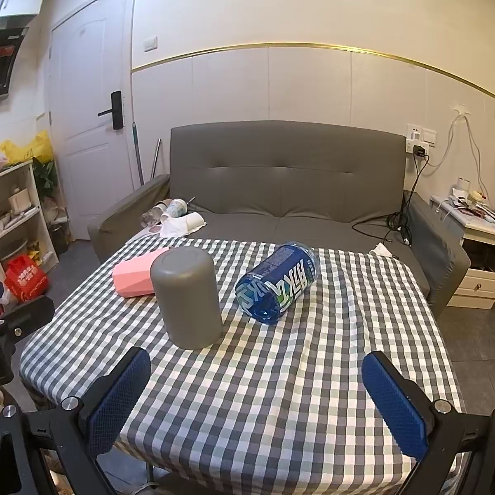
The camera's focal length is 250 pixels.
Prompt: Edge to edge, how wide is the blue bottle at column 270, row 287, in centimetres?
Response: 6 cm

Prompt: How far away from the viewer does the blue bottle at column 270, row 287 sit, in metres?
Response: 0.28 m

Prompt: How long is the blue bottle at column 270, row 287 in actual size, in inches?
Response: 5 in

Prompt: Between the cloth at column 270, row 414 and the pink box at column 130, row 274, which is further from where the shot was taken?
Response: the pink box

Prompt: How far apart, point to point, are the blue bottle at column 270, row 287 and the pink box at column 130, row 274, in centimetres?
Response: 20 cm

